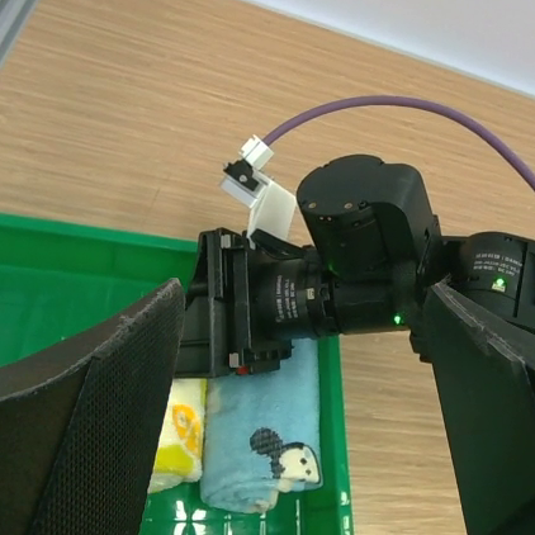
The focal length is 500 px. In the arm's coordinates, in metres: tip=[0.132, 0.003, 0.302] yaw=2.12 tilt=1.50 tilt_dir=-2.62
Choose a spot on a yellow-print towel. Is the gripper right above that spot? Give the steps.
Yellow-print towel: pixel (180, 453)
Spot straight below the gripper: (194, 456)
Error right in the image ≈ -0.010 m
Error up in the image ≈ 0.001 m
Image right, in the arm's axes = (cos(yaw), sin(yaw)) = (cos(2.12), sin(2.12)) = (-0.522, 0.853)
Image up, in the arm's axes = (-sin(yaw), cos(yaw)) = (-0.853, -0.522)
Move = error right * image right + error up * image up = -0.010 * (-0.522, 0.853) + 0.001 * (-0.853, -0.522) = (0.004, -0.009) m
Target = tip + move = (0.132, 0.003) + (0.004, -0.009) = (0.136, -0.006) m
Distance to move = sqrt(0.004^2 + (-0.009)^2) = 0.010 m
Lined up (within 0.02 m)? 0.010 < 0.02, so yes
